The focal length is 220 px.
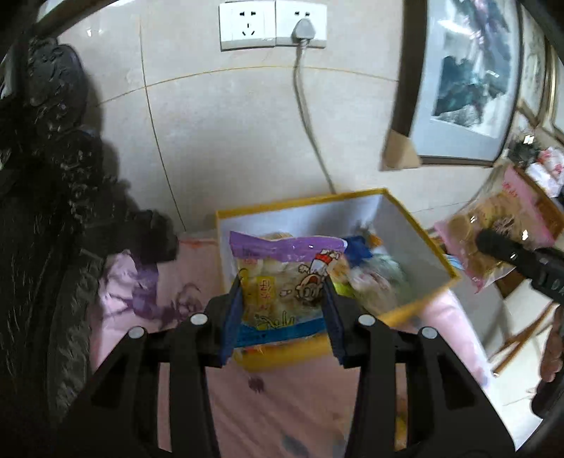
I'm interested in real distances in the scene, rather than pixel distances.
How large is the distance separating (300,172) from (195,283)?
0.306m

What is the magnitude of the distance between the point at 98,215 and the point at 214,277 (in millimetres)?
255

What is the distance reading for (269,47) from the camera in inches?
10.18

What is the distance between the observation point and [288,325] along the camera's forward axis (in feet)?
0.344

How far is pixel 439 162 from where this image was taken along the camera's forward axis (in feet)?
1.543

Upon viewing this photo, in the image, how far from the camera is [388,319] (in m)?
0.213

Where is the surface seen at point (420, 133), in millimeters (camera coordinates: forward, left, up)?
(391, -319, 207)

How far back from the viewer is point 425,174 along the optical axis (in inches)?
21.25

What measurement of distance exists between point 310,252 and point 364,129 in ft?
1.319

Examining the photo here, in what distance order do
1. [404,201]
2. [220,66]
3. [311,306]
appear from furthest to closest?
[404,201]
[220,66]
[311,306]

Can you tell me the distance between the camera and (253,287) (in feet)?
0.334

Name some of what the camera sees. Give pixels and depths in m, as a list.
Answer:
- purple-topped packet [285,278]: 0.102 m
- yellow-rimmed box [416,228]: 0.325 m

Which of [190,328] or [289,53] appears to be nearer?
[190,328]

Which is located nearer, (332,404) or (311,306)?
(311,306)

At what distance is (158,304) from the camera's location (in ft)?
1.101

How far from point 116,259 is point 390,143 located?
0.676 m

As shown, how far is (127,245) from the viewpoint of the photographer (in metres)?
0.352

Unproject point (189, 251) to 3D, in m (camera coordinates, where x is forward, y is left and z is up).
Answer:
(0.431, 0.196, -0.057)
